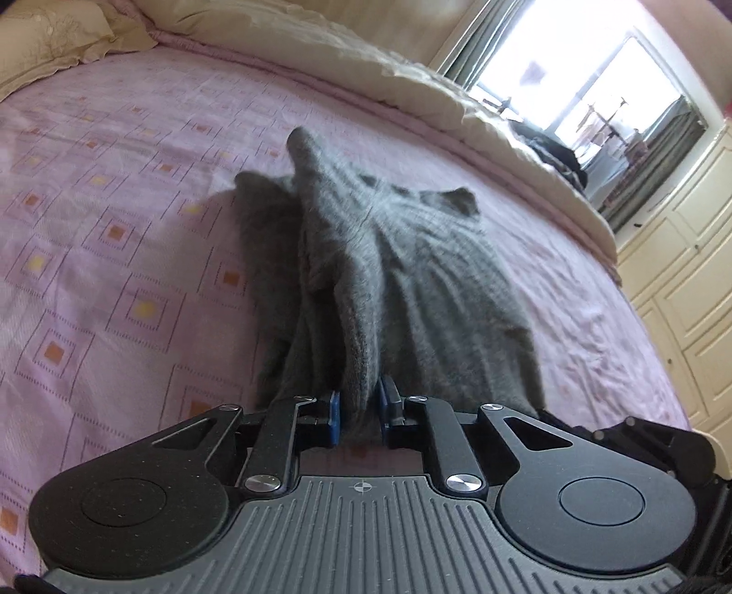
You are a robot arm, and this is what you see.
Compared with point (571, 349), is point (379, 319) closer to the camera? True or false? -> true
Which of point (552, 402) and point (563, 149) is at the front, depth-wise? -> point (552, 402)
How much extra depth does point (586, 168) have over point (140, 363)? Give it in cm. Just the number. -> 168.5
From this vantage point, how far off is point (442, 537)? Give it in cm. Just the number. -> 4.6
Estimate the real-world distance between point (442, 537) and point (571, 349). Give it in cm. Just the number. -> 40.3
